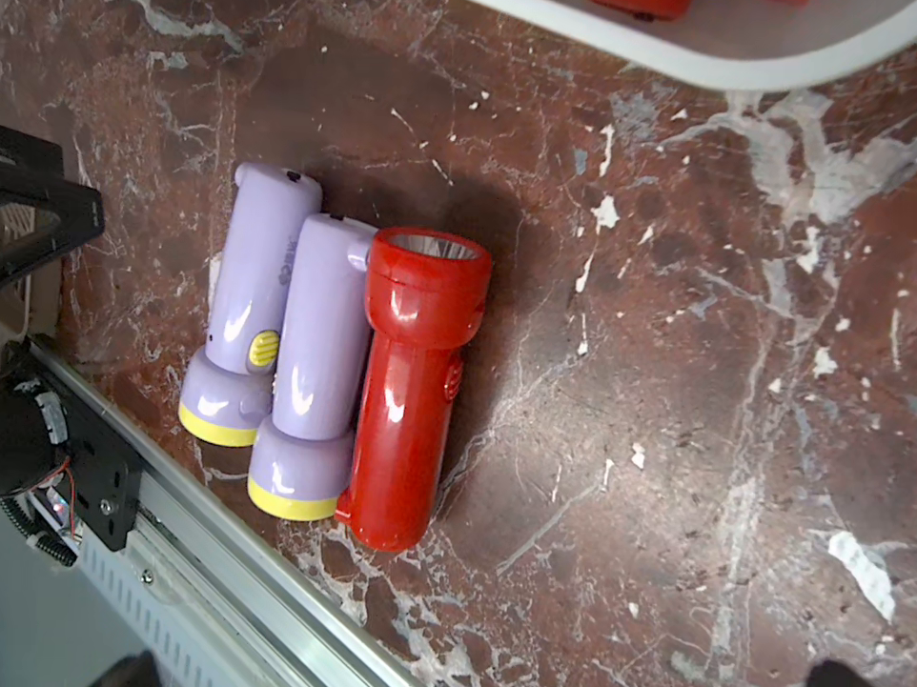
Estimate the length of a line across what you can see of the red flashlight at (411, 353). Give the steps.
Actual span: about 12.2 cm
Edges: (373, 547), (436, 232)
Span in the image = sqrt((436 - 373)^2 + (547 - 232)^2) = 321 px
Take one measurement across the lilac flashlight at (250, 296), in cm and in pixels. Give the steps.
Actual span: about 12.1 cm
Edges: (214, 443), (282, 169)
Span in the image = sqrt((282 - 214)^2 + (443 - 169)^2) = 282 px
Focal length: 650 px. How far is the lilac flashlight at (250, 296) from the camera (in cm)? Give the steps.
Depth = focal length * actual span / span in the image = 650 * 12.1 / 282 = 27.9 cm
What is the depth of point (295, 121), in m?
0.306
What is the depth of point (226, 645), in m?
0.378
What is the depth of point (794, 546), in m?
0.208
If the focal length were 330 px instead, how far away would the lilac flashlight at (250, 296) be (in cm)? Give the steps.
Depth = focal length * actual span / span in the image = 330 * 12.1 / 282 = 14.2 cm
